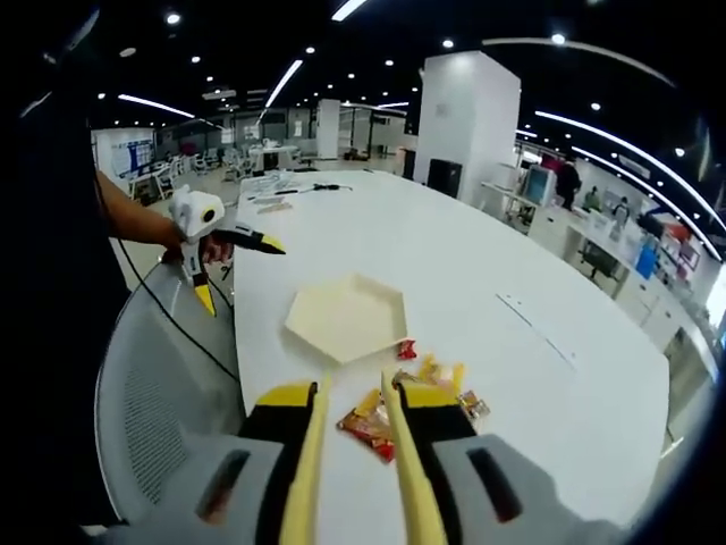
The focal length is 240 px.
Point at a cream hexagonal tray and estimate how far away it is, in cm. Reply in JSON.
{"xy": [352, 317], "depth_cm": 42.9}
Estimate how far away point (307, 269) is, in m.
0.558
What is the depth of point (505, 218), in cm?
287.3
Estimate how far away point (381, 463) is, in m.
0.222
